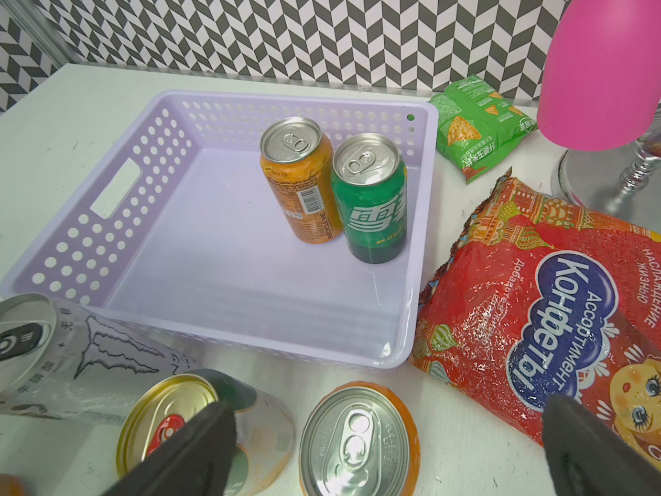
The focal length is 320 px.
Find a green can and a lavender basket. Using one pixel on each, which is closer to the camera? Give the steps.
Green can: at (368, 166), depth ≈ 25.7 cm
Lavender basket: at (170, 246), depth ≈ 36.5 cm
Compare the depths: 25.7 < 36.5
Answer: green can
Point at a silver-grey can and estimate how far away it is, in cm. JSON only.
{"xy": [43, 359], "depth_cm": 16.4}
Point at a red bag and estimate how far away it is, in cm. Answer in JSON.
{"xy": [575, 305], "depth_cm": 25.5}
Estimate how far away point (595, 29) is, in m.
0.21
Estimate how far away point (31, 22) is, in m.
0.57
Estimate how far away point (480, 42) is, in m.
0.42
